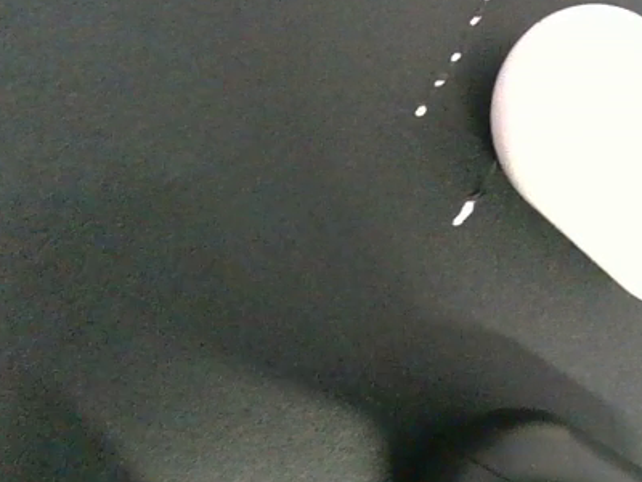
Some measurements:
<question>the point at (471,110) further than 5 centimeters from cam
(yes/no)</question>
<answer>yes</answer>
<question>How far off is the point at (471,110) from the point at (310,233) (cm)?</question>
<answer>3.9 centimeters</answer>
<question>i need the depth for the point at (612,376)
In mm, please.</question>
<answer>143 millimeters</answer>
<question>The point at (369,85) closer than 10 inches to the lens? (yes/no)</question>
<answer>yes</answer>
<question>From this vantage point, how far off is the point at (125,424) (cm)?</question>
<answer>10.9 centimeters</answer>
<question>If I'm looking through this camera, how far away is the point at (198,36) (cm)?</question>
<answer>11.0 centimeters</answer>
